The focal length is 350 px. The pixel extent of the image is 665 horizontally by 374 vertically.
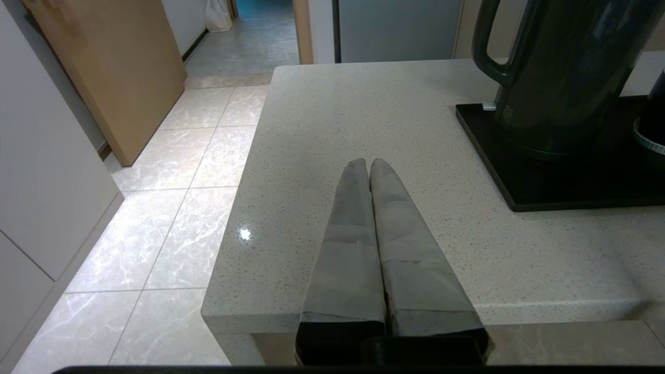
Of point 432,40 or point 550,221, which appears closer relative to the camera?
point 550,221

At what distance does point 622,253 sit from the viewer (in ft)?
1.197

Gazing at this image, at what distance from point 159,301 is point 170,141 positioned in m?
1.150

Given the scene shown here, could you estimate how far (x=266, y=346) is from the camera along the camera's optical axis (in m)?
0.375

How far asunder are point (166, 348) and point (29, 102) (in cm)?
100.5

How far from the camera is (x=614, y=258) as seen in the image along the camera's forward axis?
0.362m

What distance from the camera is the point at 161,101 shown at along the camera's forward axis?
2.348 m

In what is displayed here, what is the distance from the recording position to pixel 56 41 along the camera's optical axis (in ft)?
4.874

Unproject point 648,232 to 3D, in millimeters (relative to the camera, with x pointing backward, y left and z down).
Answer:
(-385, -357, 52)

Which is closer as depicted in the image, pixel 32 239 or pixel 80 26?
pixel 32 239

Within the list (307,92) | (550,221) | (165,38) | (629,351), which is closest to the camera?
(550,221)

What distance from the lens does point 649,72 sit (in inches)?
27.25

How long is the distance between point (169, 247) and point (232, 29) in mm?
3083

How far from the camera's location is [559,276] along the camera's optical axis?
0.350 meters

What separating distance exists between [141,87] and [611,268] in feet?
7.804

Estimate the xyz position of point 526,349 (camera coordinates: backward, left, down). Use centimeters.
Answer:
(-110.4, -62.9, 52.5)

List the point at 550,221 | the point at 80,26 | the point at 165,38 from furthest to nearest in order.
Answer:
the point at 165,38
the point at 80,26
the point at 550,221

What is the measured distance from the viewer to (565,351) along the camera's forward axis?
107.1 cm

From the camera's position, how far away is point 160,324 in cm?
123.8

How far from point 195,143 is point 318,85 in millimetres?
1606

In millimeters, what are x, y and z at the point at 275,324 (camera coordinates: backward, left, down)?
(-351, 58, 139)

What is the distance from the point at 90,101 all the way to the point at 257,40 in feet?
7.192

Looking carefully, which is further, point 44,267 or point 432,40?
point 432,40
